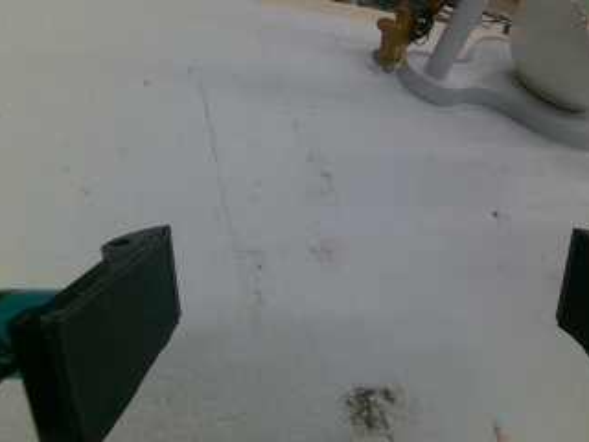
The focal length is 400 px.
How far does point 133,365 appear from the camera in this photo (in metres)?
0.076

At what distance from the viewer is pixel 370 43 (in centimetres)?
36.0

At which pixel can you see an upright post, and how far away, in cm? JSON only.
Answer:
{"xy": [455, 35], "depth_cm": 29.9}

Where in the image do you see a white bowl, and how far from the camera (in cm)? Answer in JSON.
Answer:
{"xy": [573, 56], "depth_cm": 29.9}

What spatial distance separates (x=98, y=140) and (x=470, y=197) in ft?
0.722

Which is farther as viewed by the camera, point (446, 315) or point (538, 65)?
point (538, 65)

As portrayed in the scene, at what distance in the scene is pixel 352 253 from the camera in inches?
7.98

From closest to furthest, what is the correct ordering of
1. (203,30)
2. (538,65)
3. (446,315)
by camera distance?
(446,315)
(203,30)
(538,65)

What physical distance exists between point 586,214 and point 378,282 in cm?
19.3

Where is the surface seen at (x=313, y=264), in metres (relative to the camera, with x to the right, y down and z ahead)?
(0.010, 0.021, 0.193)

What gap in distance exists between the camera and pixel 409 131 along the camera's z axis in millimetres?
285

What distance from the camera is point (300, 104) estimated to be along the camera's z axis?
27.3cm

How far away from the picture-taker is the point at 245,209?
205mm

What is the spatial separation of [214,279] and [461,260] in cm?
13.4

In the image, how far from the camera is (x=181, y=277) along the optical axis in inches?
6.82

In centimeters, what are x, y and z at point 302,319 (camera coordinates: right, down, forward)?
(0.4, 4.3, 17.3)

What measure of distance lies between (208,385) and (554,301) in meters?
0.191

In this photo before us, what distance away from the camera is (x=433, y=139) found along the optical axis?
0.287m
